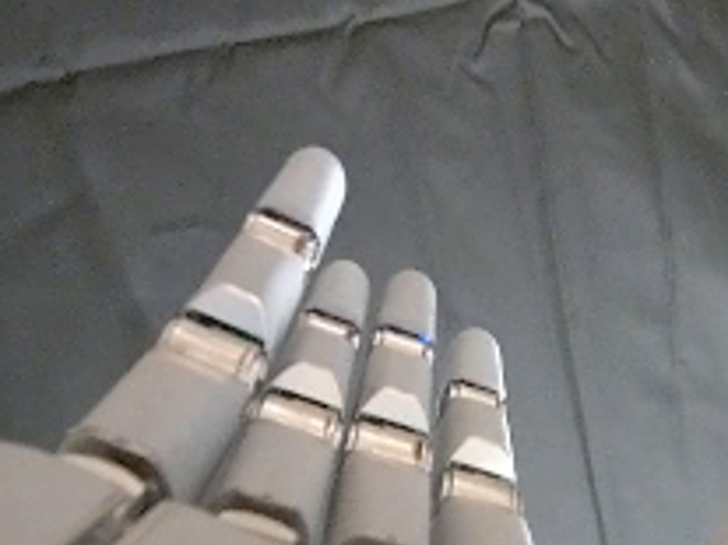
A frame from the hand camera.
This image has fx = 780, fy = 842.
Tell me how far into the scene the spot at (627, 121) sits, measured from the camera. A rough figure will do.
60 cm.

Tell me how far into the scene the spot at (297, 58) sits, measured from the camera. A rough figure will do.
53 cm.

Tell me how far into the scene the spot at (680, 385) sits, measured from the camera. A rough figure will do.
63 cm.

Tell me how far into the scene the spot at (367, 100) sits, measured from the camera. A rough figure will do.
55 cm.

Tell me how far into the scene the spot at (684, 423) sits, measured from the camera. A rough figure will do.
63 cm.

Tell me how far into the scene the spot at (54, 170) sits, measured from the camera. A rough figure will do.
50 cm.

